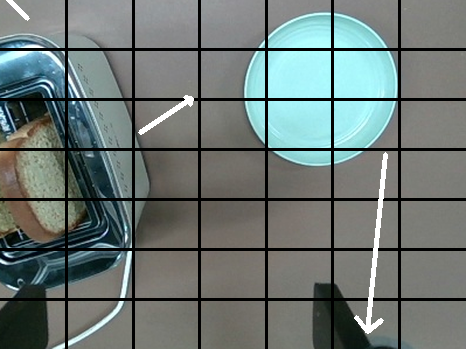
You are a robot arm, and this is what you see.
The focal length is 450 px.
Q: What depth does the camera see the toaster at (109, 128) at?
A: Approx. 472mm
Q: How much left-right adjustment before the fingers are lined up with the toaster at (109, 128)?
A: Left: 96mm
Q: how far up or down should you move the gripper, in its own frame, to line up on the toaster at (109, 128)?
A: Up: 28mm
